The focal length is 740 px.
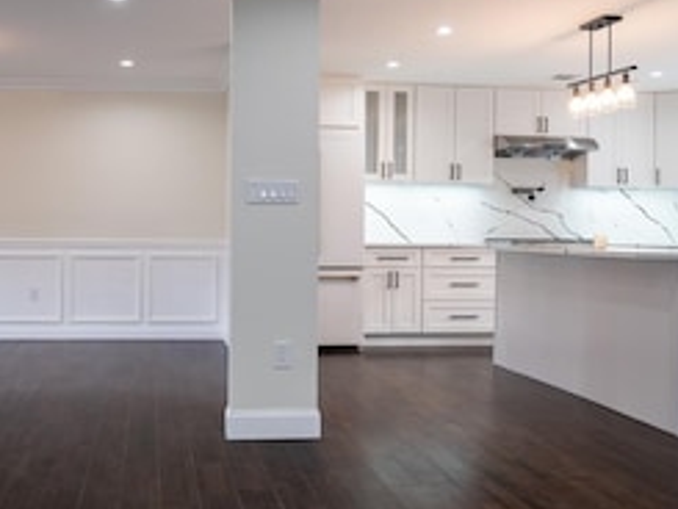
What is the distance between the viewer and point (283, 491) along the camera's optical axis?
328cm

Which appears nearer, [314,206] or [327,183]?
[314,206]

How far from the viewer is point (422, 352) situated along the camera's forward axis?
7053mm

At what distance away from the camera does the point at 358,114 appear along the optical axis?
23.0 ft

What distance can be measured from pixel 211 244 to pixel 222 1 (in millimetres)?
3263

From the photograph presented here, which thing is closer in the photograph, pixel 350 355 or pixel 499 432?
pixel 499 432

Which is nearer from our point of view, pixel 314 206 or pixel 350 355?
pixel 314 206

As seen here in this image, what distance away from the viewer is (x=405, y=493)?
3344 millimetres

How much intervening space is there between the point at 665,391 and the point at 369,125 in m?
3.89

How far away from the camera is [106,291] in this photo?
7.30 m

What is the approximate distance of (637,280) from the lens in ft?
15.7

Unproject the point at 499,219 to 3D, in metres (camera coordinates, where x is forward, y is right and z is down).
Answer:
(8.19, 1.60, -0.37)

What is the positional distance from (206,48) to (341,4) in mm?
1558

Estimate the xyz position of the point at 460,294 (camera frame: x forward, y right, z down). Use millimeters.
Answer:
(7521, 1103, 380)

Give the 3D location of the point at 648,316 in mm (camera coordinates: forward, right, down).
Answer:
(4734, 1754, 357)

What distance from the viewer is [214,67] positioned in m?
6.70

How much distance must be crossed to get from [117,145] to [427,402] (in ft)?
13.8

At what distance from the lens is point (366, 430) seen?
14.2 feet

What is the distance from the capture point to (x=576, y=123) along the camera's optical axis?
8.02 metres

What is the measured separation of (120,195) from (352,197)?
2399 mm

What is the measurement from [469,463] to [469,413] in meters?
1.00
